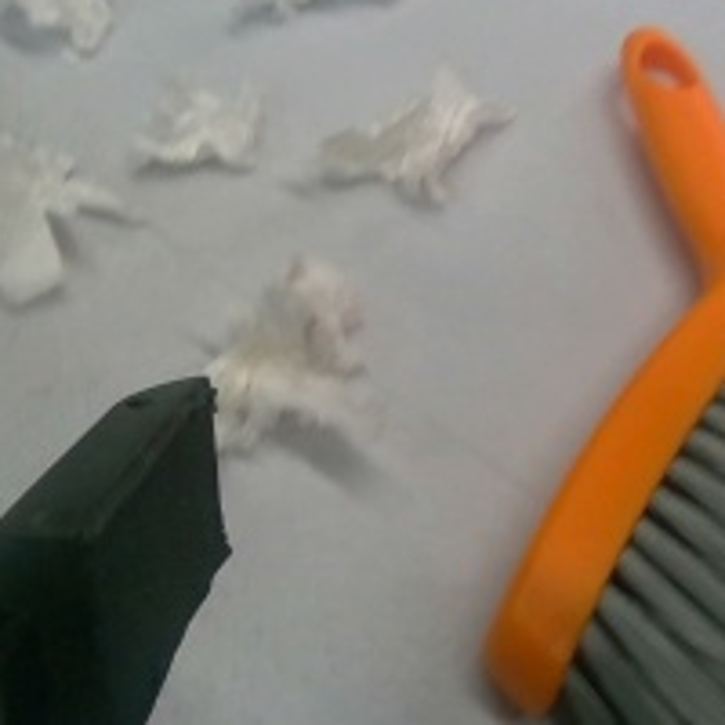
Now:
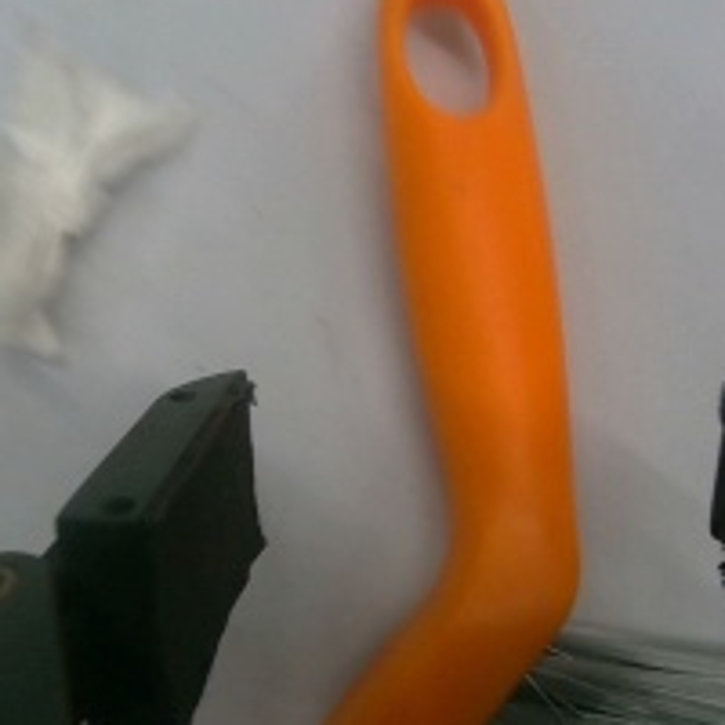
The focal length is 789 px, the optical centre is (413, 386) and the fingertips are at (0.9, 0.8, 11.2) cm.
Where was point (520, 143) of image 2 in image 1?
[706, 108]
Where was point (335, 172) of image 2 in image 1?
[597, 138]
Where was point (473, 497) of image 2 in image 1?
[704, 258]
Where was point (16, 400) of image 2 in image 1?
[413, 228]
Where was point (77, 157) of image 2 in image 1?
[460, 113]
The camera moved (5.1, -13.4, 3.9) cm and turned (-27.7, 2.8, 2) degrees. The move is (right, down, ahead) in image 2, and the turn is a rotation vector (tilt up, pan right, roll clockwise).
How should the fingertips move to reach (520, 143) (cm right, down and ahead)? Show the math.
Match in image 1: (706, 108)
Lens distortion: small
Corrected for the turn = (706, 108) rotated by (27.7, -2.8, -2) degrees = (743, -465)
Parallax in y = -465 − 143 = -608 px
Pixels from centre = -465 − 386 = -851 px
Depth = (focal length × move down − pixels from centre × move ahead) / parallax = (789 × (-13.4) − (-851) × 3.9) / (-608) = (-10572.6 − (-3318.9)) / (-608) = -7253.7 / (-608) = 11.9 cm
Right of the camera = (x − centre x) × depth / focal length = (520 − 413) × 11.9 / 789 = 1.6 cm
Down from the camera = (y − centre y) × depth / focal length = (143 − 386) × 11.9 / 789 = -3.7 cm
From the fingertips = (right, down, depth) − fingertips = (1.6, -3.7, 11.9) − (0.9, 0.8, 11.2) = (0.7, -4.5, 0.7) cm
Is that point where the fingertips would close? no
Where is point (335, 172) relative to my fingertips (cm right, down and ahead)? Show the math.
Match in image 1: (597, 138)
Lens distortion: small
Corrected for the turn = (597, 138) rotated by (27.7, -2.8, -2) degrees = (593, -409)
Parallax in y = -409 − 172 = -581 px
Pixels from centre = -409 − 386 = -795 px
Depth = (focal length × move down − pixels from centre × move ahead) / parallax = (789 × (-13.4) − (-795) × 3.9) / (-581) = (-10572.6 − (-3100.5)) / (-581) = -7472.1 / (-581) = 12.9 cm
Right of the camera = (x − centre x) × depth / focal length = (335 − 413) × 12.9 / 789 = -1.3 cm
Down from the camera = (y − centre y) × depth / focal length = (172 − 386) × 12.9 / 789 = -3.5 cm
From the fingertips = (right, down, depth) − fingertips = (-1.3, -3.5, 12.9) − (0.9, 0.8, 11.2) = (-2.2, -4.3, 1.7) cm
Is that point where the fingertips would close? no
